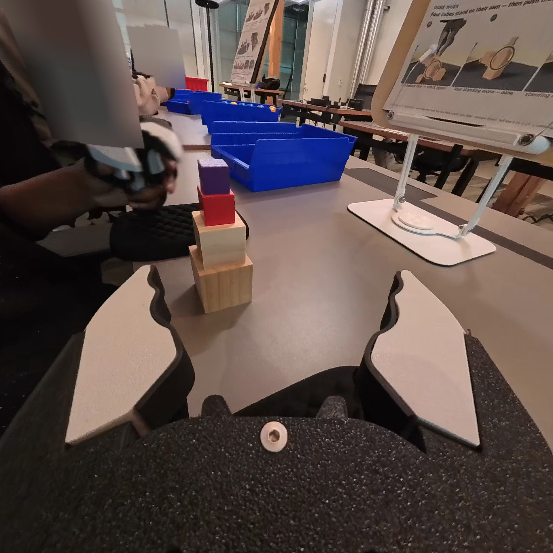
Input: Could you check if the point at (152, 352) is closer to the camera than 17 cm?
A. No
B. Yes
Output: B
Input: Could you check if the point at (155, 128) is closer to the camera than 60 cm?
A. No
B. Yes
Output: B
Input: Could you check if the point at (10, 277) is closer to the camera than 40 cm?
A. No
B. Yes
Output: B
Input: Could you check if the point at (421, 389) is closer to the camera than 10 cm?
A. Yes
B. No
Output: A
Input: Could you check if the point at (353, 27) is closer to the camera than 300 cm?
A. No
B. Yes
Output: A
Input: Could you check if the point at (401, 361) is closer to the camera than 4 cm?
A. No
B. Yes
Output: A
